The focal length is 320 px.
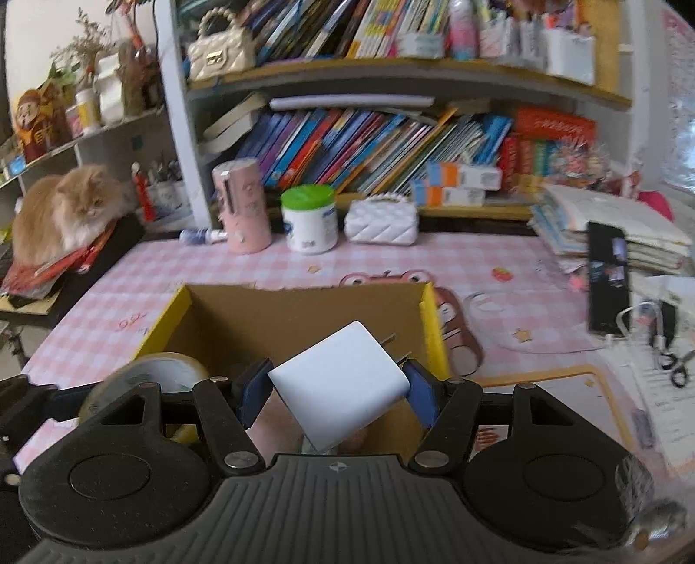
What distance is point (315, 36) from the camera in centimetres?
48.6

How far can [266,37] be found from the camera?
472 mm

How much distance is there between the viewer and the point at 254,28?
46.4 cm

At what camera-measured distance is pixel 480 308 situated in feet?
1.37

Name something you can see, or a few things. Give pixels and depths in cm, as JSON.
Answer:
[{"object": "cardboard box", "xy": [304, 313], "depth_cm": 30.6}]

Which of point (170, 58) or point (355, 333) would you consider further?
point (170, 58)

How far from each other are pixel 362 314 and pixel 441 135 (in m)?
0.47

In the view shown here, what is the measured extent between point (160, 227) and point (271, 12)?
589 millimetres

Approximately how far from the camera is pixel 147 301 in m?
0.49

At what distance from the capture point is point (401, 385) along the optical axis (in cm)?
11.7

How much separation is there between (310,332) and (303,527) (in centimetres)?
27.9

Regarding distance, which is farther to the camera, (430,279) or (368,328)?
(430,279)

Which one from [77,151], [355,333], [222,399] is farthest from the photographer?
[77,151]

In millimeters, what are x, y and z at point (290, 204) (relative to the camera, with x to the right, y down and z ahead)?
(-74, -140, 525)

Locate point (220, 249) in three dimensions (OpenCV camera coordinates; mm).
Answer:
(-227, -78, 616)

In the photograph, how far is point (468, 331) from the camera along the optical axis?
38.4cm

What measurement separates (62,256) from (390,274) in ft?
2.34

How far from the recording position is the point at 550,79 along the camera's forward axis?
400 mm
